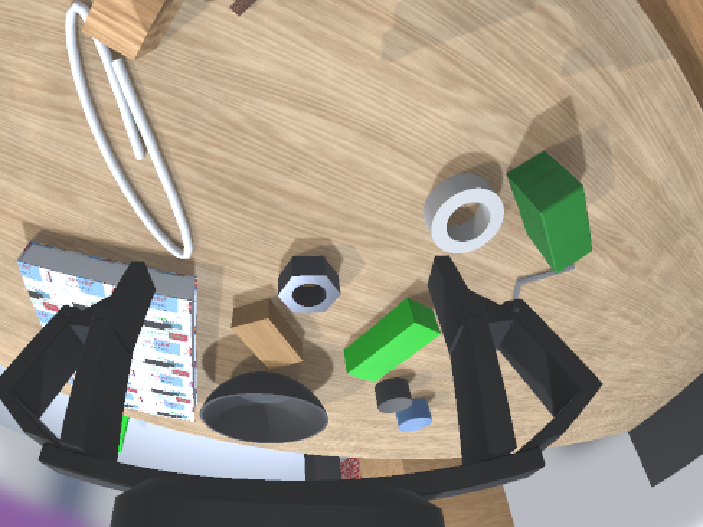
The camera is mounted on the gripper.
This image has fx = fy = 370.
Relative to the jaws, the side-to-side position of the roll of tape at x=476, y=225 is 0.123 meters to the right.
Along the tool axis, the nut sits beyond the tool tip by 0.097 meters.
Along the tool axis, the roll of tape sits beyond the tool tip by 0.101 meters.
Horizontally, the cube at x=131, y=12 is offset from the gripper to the left.
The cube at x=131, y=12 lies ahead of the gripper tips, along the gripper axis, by 0.075 meters.
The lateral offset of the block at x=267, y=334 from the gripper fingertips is 0.029 meters to the left.
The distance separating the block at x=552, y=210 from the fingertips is 0.164 meters.
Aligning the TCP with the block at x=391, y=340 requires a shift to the right.
